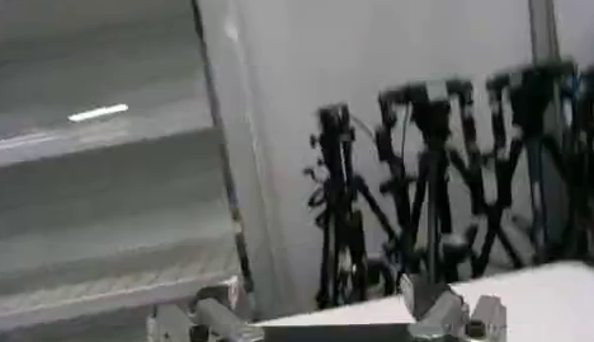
**Question:** Guess how far pixel (142,224) is from the lens.
**Answer:** 1.31 metres.

**Question:** What is the depth value of pixel (76,266)?
**Answer:** 1.25 metres.

**Question:** Tell me the distance from the viewpoint to pixel (493,153).
**Answer:** 1.22 metres.

**Question:** I'd like the distance from the camera to pixel (180,84).
**Answer:** 1.33 metres.

**Question:** From this vantage point, how far off is pixel (23,232)?
**Answer:** 1.31 metres.

**Question:** how about pixel (108,295), is it farther than 0.5 metres from the camera
Return a boolean.
**Answer:** True

